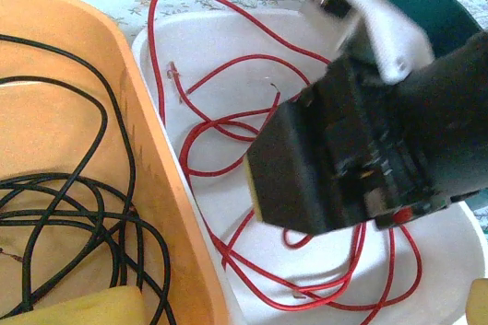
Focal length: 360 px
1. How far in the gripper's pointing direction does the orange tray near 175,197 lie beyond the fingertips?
7.4 centimetres.
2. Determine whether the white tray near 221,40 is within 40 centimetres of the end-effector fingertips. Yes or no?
Yes.
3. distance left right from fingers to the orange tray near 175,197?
Left by 5.9 centimetres.
